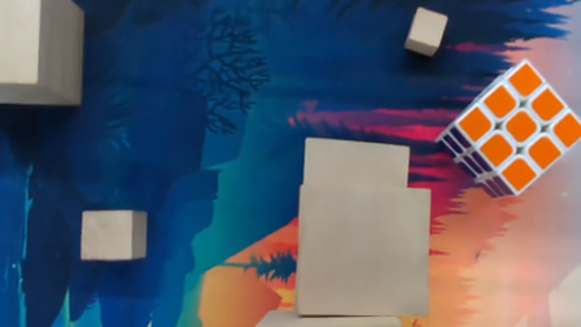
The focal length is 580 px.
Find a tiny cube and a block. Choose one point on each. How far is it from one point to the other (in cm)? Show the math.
Tiny cube: pixel (113, 231), depth ≈ 35.0 cm
Block: pixel (7, 22), depth ≈ 32.0 cm
Offset in the image plane ≈ 12.4 cm
Depth offset = 35.0 - 32.0 = 3.0 cm
Distance = √(offset in the image plane² + depth offset²) = √(12.4² + 3.0²) = 12.8 cm
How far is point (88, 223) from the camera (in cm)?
35.0
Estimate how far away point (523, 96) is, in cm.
33.2
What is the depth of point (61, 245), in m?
0.38
